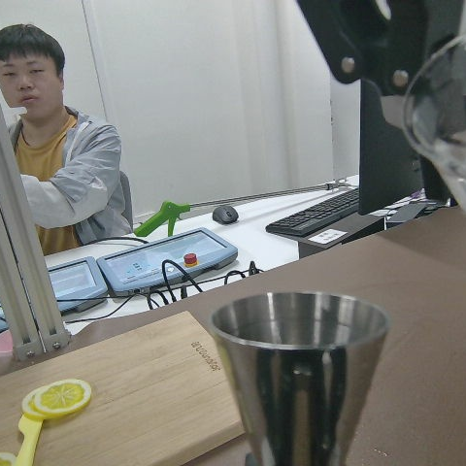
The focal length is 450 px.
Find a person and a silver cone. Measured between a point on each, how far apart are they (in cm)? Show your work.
Person: pixel (48, 154), depth ≈ 135.2 cm
Silver cone: pixel (301, 369), depth ≈ 10.0 cm
Gap across the image ≈ 70.3 cm
Depth gap = 135.2 − 10.0 = 125.2 cm
Straight-line distance = √(gap across the image² + depth gap²) = √(70.3² + 125.2²) = 143.6 cm
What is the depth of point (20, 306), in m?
0.575
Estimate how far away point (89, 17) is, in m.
2.267
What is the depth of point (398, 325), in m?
0.597
